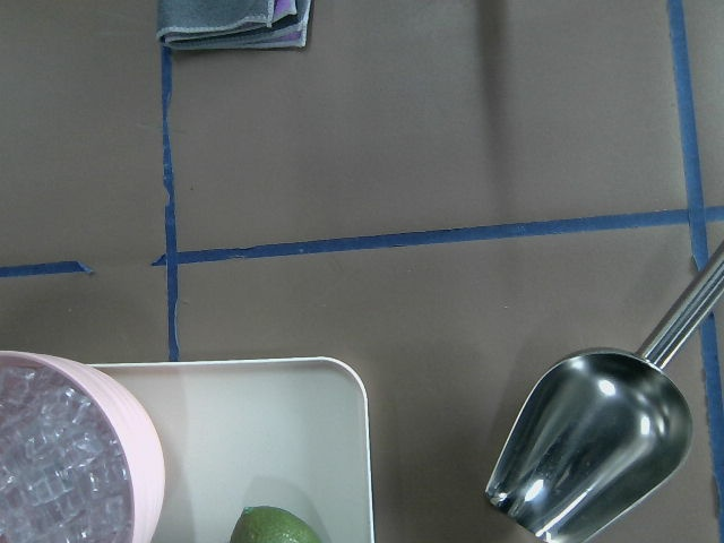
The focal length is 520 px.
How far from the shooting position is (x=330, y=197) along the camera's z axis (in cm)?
42.0

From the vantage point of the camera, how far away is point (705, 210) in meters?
0.366

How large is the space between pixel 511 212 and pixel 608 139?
8.5 centimetres

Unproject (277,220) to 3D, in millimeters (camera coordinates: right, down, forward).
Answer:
(-70, -41, 428)

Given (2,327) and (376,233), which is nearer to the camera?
(376,233)

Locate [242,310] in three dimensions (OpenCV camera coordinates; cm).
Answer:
(-9.9, 3.3, 42.9)

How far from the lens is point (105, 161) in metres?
0.461

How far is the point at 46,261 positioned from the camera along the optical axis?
46.8cm

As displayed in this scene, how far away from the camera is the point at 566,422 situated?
34.3 centimetres

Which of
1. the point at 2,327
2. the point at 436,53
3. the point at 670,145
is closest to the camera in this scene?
the point at 670,145

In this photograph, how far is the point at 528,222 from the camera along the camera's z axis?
389mm

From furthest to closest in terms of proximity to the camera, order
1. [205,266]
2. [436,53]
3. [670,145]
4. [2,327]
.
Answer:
[2,327] > [205,266] > [436,53] > [670,145]

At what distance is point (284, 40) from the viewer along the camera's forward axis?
0.430 meters

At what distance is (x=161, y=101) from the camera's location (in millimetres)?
454

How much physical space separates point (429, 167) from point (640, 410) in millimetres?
223

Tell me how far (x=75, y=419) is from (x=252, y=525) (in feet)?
0.500

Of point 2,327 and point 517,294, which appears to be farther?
point 2,327

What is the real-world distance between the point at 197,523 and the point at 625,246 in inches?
15.53

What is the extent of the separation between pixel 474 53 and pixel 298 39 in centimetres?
14.3

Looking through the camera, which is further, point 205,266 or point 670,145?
point 205,266

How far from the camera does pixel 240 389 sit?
16.64 inches

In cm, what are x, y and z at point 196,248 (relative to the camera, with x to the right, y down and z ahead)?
(-14.1, -1.8, 44.1)
